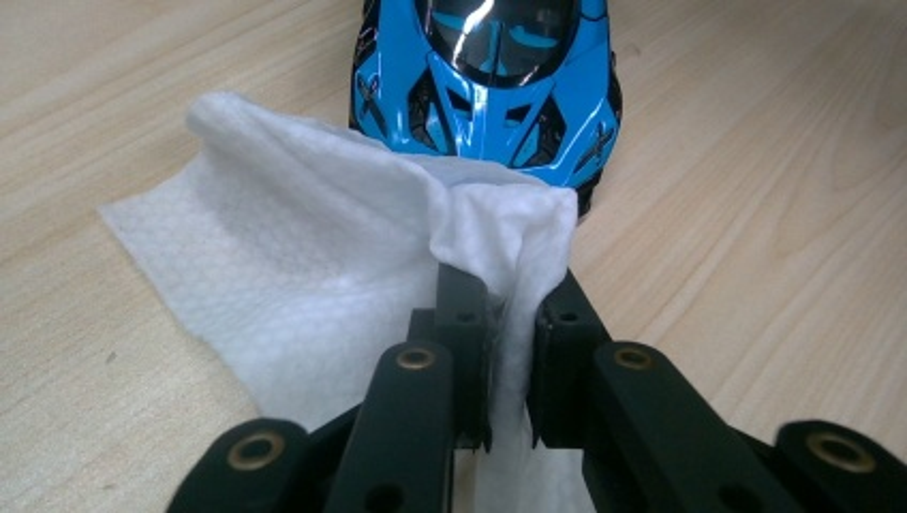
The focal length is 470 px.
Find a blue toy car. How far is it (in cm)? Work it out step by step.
Pixel: (486, 84)
Opposite edges: (351, 106), (621, 106)
Size in pixels = 621 - 351 = 270 px
Physical size ~ 6.5 cm
Depth = focal length * physical size / size in pixels = 470 * 6.5 / 270 = 11.3 cm
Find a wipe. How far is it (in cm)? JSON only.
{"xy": [287, 242], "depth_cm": 9.3}
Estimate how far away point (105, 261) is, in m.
0.102
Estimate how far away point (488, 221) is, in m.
0.080
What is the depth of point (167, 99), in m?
0.119
